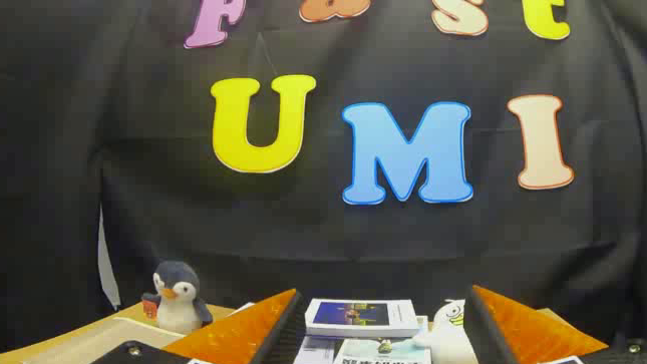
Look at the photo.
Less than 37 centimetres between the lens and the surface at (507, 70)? Nope.
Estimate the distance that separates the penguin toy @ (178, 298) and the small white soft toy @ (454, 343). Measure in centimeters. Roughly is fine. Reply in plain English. It comes to 54 centimetres.
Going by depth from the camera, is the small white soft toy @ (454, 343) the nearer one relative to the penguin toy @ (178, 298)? Yep.
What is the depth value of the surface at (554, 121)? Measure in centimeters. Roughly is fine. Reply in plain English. 78 centimetres or so.
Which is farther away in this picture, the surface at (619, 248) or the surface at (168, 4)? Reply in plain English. The surface at (168, 4) is farther.
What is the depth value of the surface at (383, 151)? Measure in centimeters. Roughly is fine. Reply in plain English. Its depth is about 91 centimetres.
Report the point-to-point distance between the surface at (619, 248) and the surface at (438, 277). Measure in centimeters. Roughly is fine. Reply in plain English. I get 57 centimetres.
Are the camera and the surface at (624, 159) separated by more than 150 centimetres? Nope.
